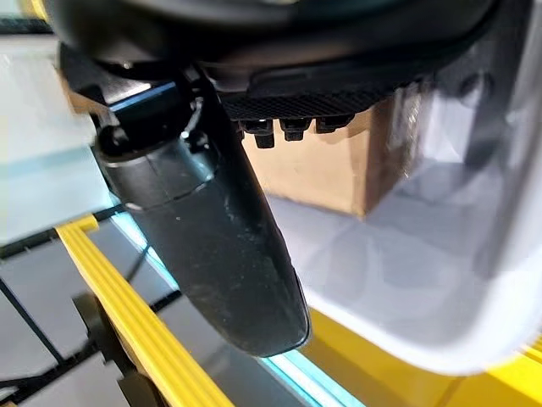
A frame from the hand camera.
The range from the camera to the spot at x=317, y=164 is 246 millimeters.
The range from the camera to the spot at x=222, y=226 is 57 millimeters.
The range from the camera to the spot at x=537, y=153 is 121 millimeters.
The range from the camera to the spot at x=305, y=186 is 265 millimeters.
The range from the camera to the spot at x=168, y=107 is 49 millimeters.
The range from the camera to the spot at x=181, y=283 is 63 millimeters.
